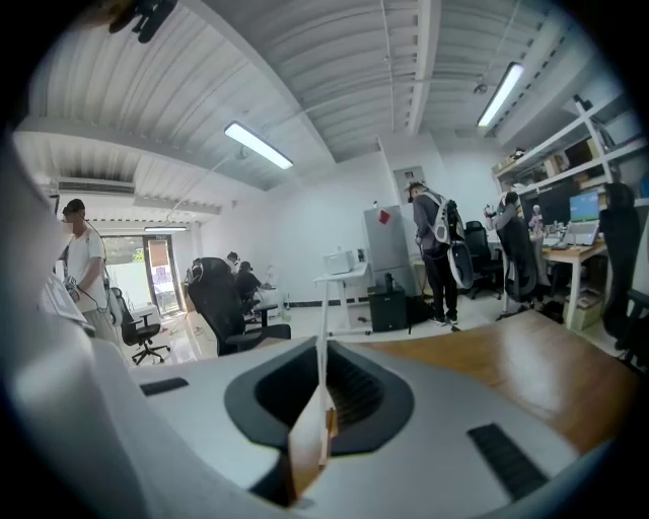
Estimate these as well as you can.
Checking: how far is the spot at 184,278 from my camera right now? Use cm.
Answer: 395.8 cm
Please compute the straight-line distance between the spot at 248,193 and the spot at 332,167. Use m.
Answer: 2.173 m
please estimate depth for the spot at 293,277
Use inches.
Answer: 122.8 in
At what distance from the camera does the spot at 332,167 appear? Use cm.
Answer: 274.0 cm
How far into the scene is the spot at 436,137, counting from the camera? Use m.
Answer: 2.007 m
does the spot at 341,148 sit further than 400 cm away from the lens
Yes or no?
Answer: no
